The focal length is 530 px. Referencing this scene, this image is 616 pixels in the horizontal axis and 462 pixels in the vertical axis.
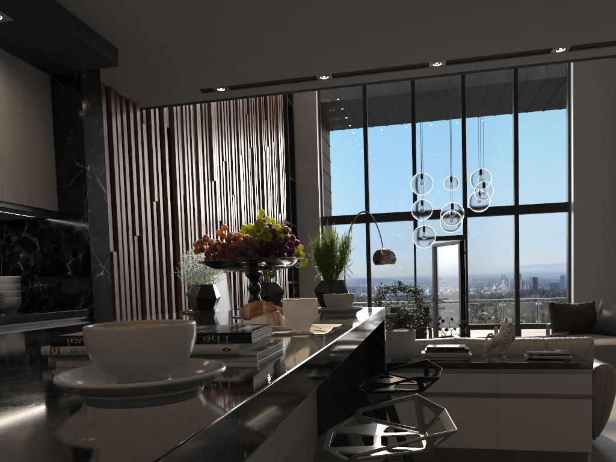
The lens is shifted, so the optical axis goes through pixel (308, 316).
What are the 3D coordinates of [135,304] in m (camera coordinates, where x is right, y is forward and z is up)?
(-1.27, 3.88, 0.09)

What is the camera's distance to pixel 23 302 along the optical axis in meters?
3.27

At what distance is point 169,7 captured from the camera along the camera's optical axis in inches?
103

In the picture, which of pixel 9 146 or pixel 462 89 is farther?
pixel 462 89

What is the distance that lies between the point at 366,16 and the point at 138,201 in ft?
6.93

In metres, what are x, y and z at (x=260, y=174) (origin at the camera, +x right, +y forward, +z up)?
(-0.63, 6.99, 1.89)

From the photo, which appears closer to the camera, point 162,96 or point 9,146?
point 9,146

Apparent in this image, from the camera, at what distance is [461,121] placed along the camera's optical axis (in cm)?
926

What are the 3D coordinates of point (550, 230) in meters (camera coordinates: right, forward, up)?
(4.17, 9.06, 1.48)

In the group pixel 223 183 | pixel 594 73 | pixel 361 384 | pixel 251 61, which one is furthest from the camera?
pixel 594 73

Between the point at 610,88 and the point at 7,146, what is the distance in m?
9.07

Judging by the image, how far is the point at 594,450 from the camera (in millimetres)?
3787

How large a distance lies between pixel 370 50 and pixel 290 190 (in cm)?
658

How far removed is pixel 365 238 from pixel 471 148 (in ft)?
7.89

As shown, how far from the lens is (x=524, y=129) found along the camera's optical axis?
9.05m

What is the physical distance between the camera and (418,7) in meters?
2.68

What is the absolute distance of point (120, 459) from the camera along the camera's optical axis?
1.02 feet

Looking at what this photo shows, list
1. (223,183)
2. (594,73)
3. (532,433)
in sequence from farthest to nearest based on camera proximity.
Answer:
(594,73)
(223,183)
(532,433)

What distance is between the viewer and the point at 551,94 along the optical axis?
8.93 m

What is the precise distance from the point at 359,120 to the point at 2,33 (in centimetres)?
774

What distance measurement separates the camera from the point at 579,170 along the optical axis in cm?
866

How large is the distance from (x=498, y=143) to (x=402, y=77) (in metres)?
6.31

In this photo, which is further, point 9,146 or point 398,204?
point 398,204
